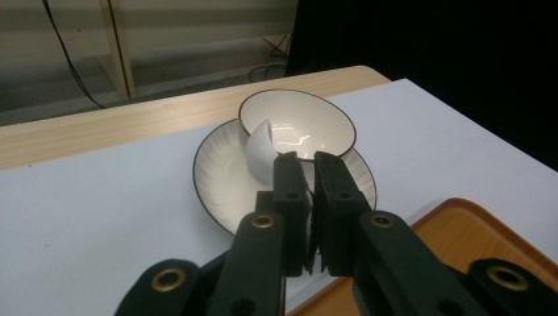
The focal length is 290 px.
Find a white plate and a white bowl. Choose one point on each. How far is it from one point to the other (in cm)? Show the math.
White plate: pixel (227, 187), depth ~ 28.0 cm
White bowl: pixel (312, 128), depth ~ 31.2 cm
Difference in the image plane ~ 10.7 cm
Depth difference = 31.2 - 28.0 = 3.2 cm
Straight-line distance = sqrt(difference in the image plane**2 + depth difference**2) = sqrt(10.7**2 + 3.2**2) = 11.2 cm
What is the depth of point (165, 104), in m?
0.404
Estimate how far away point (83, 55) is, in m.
1.204
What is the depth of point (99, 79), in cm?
151.4
